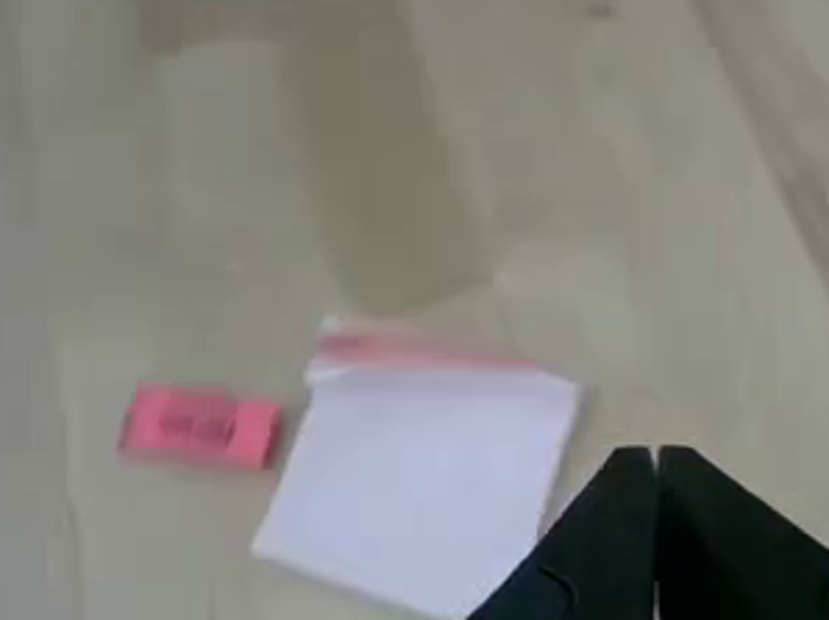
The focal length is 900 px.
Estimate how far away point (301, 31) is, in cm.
32.8
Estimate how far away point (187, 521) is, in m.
0.266
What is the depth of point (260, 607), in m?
0.255
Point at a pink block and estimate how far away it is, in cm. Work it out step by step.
Location: (204, 426)
Edges: (198, 462), (207, 390)
Size in the image = sqrt((207 - 198)^2 + (462 - 390)^2) = 73 px
Actual size ≈ 2.2 cm
Depth = focal length * actual size / size in the image = 900 * 2.2 / 73 = 27.1 cm
